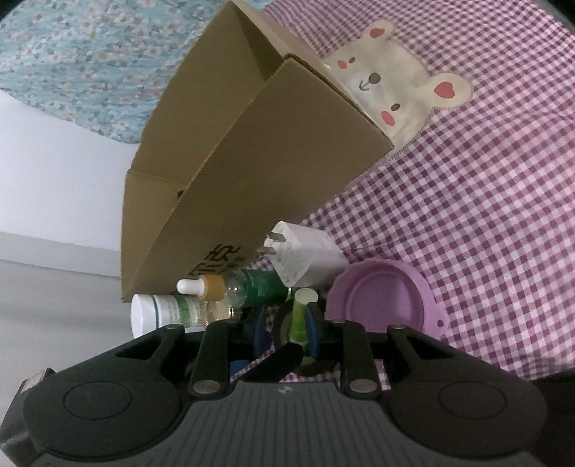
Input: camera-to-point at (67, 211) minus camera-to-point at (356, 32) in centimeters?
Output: I'd say 47.1 centimetres.
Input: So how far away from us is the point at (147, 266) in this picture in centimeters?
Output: Its depth is about 21.6 centimetres.
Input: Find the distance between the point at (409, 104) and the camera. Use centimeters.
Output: The depth is 16.7 centimetres.
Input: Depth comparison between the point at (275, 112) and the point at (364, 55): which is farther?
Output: The point at (364, 55), it's more distant.
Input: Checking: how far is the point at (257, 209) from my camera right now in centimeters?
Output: The camera is 19.5 centimetres from the point at (257, 209).
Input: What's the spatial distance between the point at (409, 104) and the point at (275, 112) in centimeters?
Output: 11.6 centimetres
